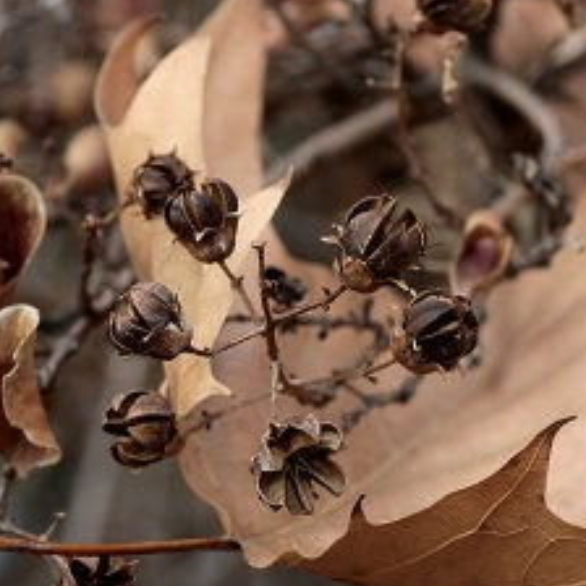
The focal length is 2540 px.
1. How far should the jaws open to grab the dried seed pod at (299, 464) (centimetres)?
approx. 1.1 centimetres
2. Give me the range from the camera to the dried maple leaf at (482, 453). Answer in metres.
approx. 0.337 metres
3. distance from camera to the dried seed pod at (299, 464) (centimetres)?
approx. 30.1 centimetres
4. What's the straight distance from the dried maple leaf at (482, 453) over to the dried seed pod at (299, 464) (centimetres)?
approx. 4.3 centimetres
